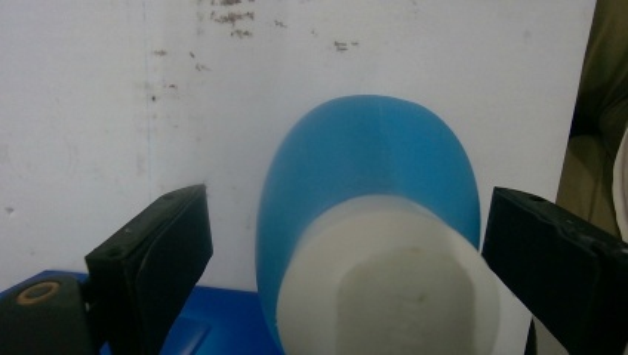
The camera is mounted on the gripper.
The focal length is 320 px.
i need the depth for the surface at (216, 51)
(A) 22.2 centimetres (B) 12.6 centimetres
A
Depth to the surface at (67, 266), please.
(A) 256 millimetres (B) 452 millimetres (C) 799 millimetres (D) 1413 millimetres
A
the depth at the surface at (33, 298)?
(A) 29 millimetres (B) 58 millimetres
B
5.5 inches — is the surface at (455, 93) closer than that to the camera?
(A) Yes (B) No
B
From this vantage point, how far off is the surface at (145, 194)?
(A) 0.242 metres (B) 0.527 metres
A
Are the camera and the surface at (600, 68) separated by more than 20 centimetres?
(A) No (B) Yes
B
